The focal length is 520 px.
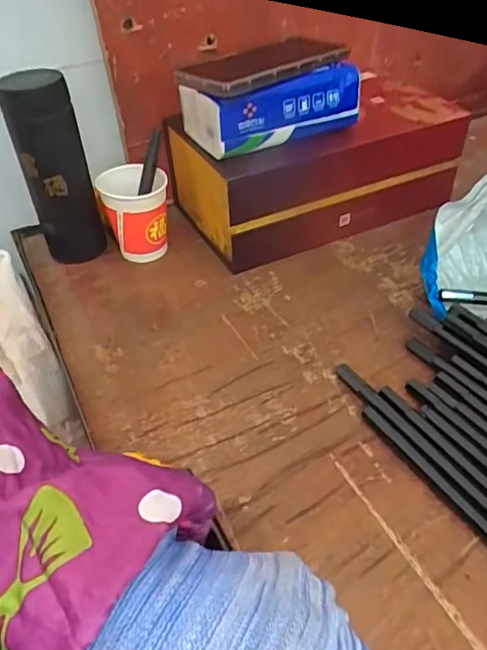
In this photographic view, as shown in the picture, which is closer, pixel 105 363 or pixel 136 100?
pixel 105 363

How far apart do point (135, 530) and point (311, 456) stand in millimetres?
218

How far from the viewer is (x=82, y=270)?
56.8 cm

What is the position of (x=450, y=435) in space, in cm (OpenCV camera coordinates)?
(15.6, 8.3, 39.0)

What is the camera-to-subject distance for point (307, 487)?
0.365 m

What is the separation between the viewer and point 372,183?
56.8 cm

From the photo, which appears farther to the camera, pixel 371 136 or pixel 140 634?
pixel 371 136

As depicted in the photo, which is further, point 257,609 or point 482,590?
point 482,590

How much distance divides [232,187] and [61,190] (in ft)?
0.565

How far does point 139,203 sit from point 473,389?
0.354 meters

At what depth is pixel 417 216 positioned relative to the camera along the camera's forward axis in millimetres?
623

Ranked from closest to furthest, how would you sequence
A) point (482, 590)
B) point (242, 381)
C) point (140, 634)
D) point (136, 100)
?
point (140, 634) → point (482, 590) → point (242, 381) → point (136, 100)

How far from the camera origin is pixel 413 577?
1.043 ft

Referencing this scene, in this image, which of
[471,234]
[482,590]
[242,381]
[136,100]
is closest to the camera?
[482,590]

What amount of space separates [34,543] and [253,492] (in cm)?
19.8

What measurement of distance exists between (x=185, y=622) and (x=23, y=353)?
38.4 centimetres

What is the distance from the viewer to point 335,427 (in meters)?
0.403

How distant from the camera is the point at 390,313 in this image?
503 mm

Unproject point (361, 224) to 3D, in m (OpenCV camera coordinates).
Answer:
(0.136, -0.116, 0.600)

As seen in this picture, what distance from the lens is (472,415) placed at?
40.0 centimetres

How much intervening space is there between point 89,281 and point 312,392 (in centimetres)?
27.0

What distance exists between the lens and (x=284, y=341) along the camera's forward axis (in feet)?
1.561

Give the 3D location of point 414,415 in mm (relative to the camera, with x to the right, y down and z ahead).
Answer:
(132, 69, 399)
